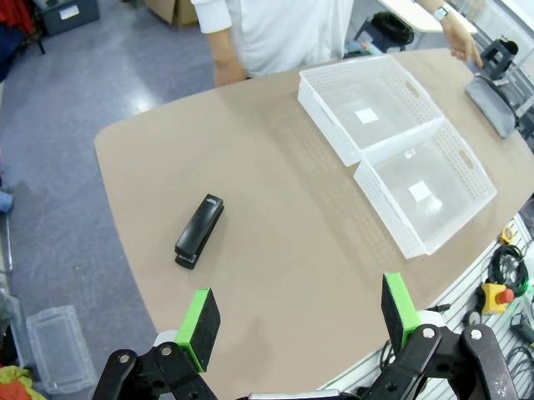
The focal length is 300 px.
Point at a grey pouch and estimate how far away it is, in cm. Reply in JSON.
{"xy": [486, 95], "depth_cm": 74.2}
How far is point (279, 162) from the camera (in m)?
0.57
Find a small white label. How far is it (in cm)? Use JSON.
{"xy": [365, 116], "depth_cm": 65.1}
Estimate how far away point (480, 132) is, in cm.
72.4
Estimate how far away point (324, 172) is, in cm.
57.3
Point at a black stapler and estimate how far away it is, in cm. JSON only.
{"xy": [195, 235], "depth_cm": 43.0}
